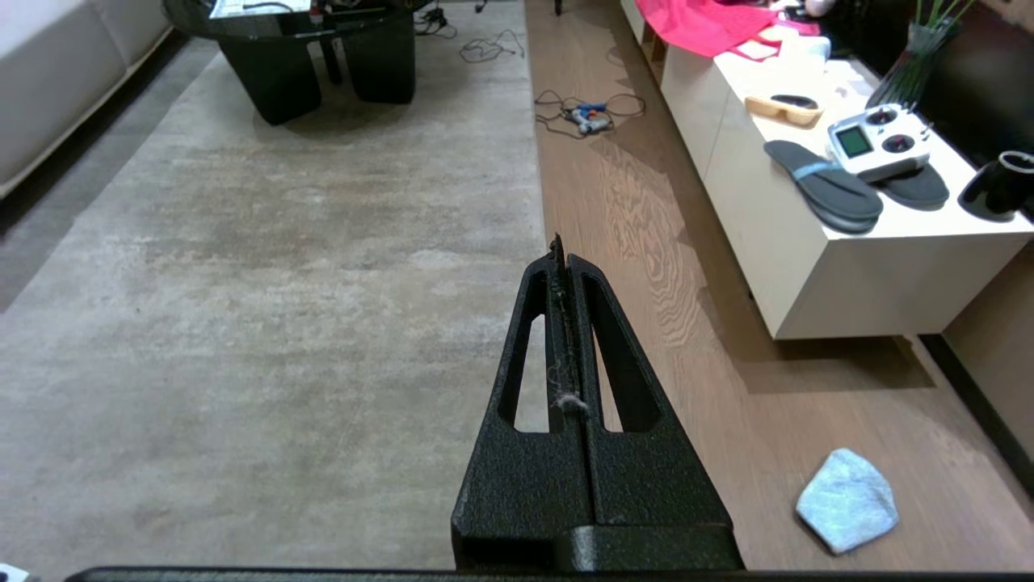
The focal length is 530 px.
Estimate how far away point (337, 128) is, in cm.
186.7
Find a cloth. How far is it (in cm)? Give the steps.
Pixel: (847, 499)
Edges: (815, 535), (880, 473)
Apparent span = sqrt((880 - 815)**2 + (535 - 473)**2) = 90 px
Physical span ~ 16.7 cm
Distance from the camera = focal length * physical span / apparent span = 530 * 16.7 / 90 = 98.3 cm
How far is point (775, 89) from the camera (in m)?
1.163
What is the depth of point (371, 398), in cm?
114.7
